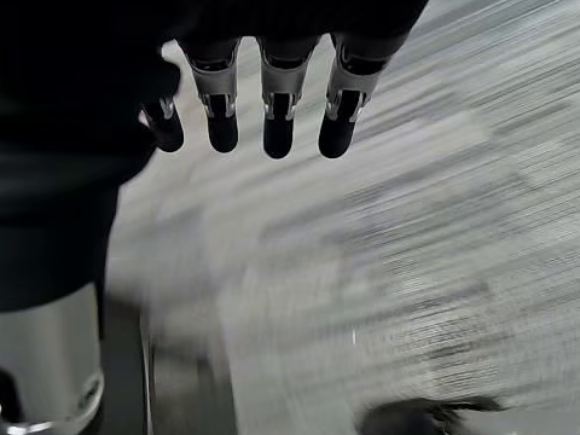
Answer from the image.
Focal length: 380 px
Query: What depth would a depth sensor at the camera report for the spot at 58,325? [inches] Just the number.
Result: 2.6
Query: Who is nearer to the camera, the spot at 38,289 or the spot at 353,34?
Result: spot at 38,289
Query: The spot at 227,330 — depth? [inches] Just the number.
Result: 24.9
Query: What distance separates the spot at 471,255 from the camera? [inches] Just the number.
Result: 24.0
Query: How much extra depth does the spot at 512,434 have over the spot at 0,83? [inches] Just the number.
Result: 10.0
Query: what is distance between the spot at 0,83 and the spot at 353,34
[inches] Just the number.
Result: 2.7
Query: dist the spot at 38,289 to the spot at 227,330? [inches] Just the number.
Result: 23.7
